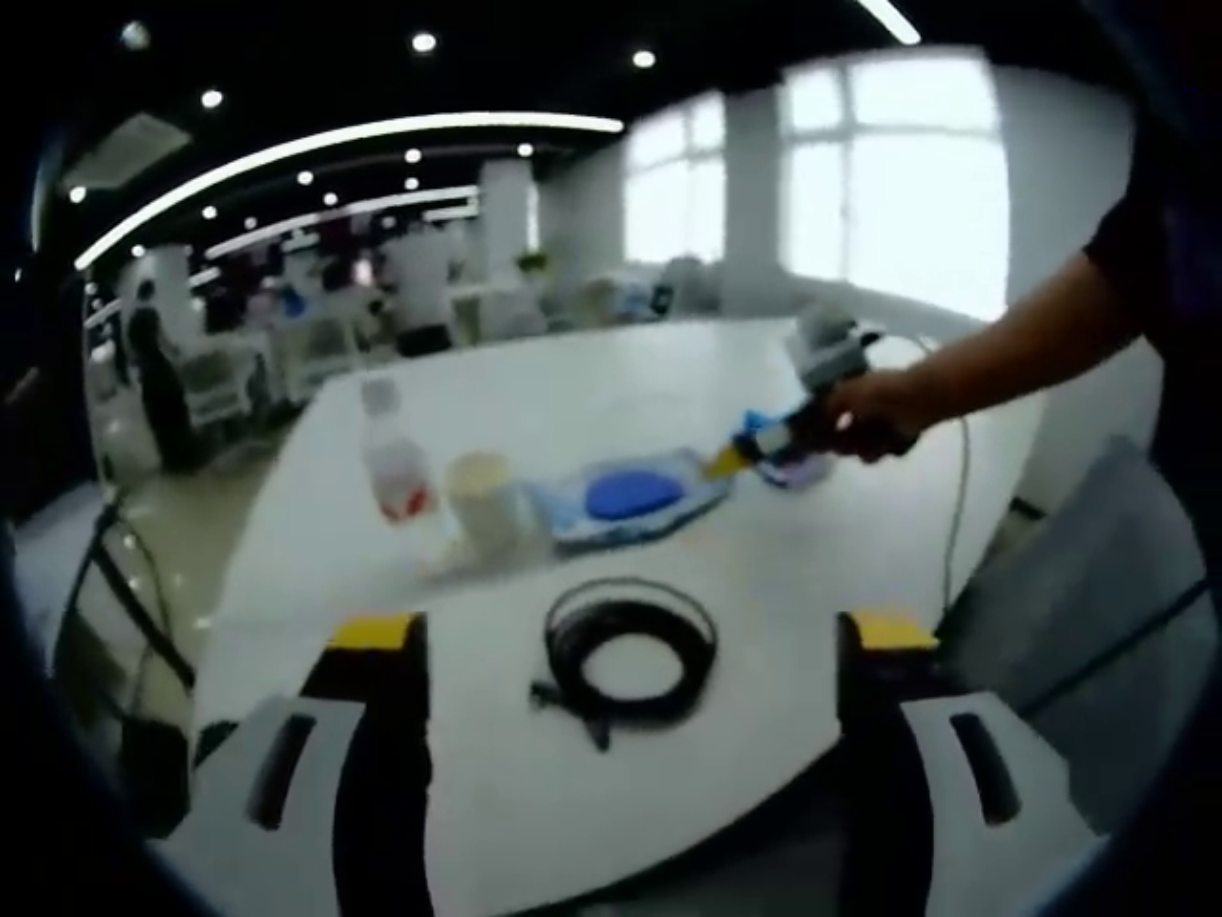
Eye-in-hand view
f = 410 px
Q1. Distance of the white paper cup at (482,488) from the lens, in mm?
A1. About 309 mm

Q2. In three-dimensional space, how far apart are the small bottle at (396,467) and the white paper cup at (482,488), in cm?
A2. About 7.2 cm

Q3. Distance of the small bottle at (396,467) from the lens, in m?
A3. About 0.272 m

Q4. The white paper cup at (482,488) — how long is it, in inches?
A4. About 3.5 in

